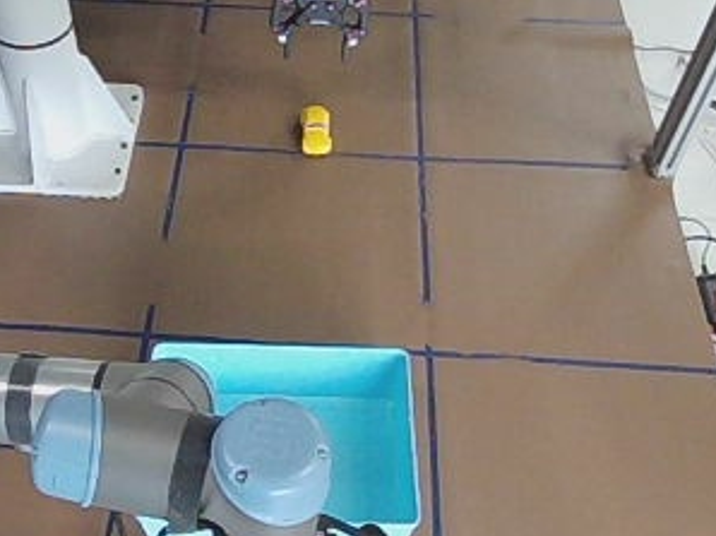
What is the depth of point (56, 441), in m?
0.571
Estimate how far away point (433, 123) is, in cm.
151.3
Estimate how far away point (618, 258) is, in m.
1.344
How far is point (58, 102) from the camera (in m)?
1.363
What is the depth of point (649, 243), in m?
1.354
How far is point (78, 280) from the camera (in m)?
1.313
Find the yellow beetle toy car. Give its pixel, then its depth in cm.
(315, 118), 147.1 cm
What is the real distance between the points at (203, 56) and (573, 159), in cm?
68.1
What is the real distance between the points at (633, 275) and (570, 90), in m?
0.432
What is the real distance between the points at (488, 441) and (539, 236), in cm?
38.4
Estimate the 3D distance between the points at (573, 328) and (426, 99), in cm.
52.6
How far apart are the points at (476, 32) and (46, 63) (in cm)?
82.5
